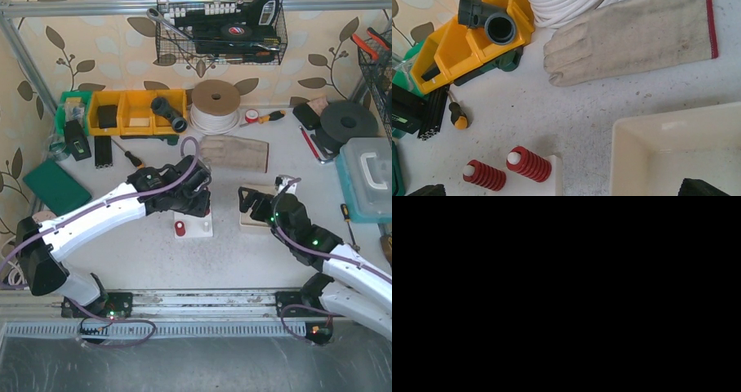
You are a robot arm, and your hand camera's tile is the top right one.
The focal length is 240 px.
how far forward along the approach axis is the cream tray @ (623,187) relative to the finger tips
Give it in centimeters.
8.3
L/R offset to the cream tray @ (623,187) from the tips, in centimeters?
5.5 to the right
